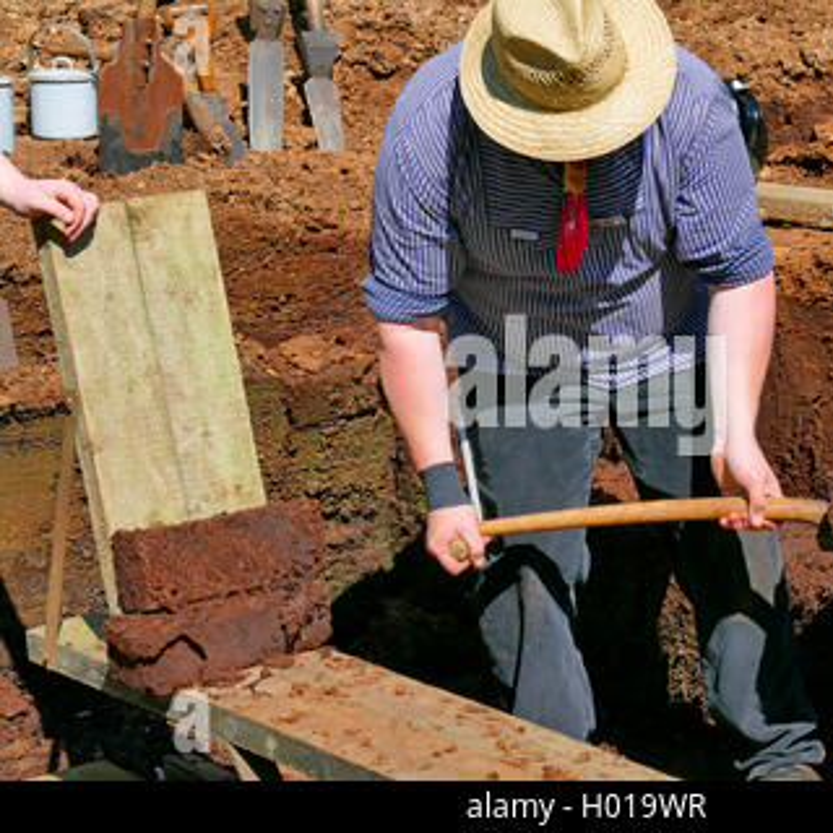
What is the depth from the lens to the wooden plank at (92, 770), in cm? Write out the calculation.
Edges: (27, 779), (143, 779)
Real span parallel to the image plane: about 33.3 cm
Apparent span = 143 - 27 = 116 px
Focal length: about 1580 px
Distance from the camera = focal length * real span / apparent span = 1580 * 33.3 / 116 = 453.6 cm
